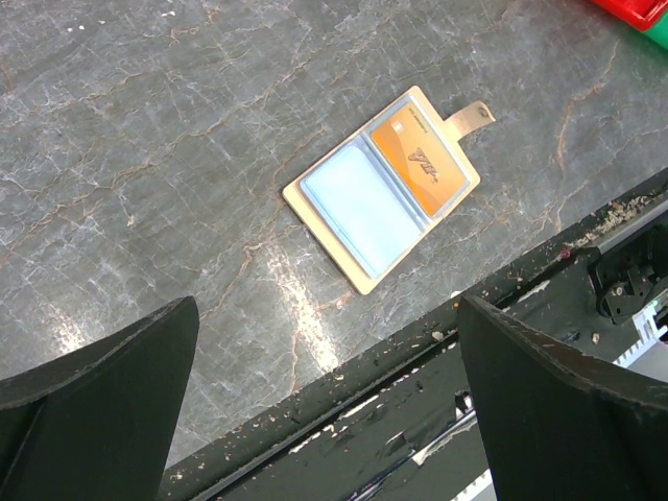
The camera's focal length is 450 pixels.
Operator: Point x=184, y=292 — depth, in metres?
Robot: 0.309
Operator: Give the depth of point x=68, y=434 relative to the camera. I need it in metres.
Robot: 0.075
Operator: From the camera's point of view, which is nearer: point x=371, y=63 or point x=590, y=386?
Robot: point x=590, y=386
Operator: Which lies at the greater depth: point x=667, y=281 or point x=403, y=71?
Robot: point x=667, y=281
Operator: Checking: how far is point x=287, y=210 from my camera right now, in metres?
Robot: 0.341
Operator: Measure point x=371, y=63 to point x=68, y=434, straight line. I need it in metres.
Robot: 0.363
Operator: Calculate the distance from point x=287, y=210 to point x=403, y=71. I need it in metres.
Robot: 0.163
